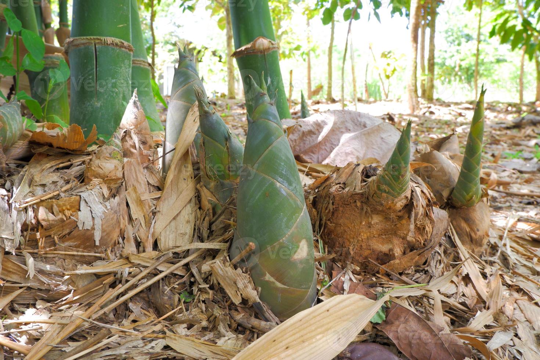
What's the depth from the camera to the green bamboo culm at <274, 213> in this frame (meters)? 0.696 m.
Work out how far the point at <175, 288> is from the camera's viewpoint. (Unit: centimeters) 77.7 cm.
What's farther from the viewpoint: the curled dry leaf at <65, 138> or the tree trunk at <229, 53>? The tree trunk.
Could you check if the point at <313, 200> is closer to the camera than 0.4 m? No.
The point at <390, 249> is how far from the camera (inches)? 33.9 in.
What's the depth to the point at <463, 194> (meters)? 0.962 m.
